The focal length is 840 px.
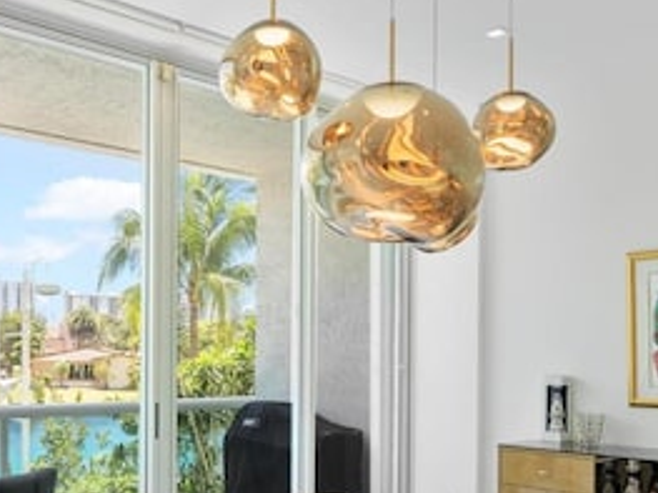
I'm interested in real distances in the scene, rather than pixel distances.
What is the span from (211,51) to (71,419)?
201cm

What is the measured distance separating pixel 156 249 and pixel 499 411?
2.35 meters

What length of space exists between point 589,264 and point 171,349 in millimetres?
2366

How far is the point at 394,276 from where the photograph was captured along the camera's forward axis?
5.54m

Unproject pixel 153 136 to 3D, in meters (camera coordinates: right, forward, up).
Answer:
(-0.89, 4.19, 0.54)

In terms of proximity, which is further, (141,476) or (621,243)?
(621,243)

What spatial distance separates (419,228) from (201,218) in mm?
2606

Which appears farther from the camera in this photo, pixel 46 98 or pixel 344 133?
pixel 46 98

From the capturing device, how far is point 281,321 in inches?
193

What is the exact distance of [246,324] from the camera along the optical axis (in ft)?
15.5

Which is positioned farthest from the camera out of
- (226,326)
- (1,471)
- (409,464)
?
(409,464)

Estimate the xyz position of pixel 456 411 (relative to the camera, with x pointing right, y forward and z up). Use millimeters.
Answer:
(766, 5257, -1032)

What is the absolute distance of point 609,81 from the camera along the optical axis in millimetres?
4875

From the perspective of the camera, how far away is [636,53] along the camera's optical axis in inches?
186

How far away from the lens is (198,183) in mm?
4525

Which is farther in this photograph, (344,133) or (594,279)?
(594,279)

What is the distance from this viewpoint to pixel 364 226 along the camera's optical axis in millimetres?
2087

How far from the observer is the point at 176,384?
4135 mm

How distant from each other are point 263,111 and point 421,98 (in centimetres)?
50

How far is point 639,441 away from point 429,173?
126 inches

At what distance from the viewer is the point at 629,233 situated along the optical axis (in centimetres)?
477

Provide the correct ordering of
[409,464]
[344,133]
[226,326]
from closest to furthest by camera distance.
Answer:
[344,133], [226,326], [409,464]

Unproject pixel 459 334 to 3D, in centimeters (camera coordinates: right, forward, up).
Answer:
(77, 529, -55)
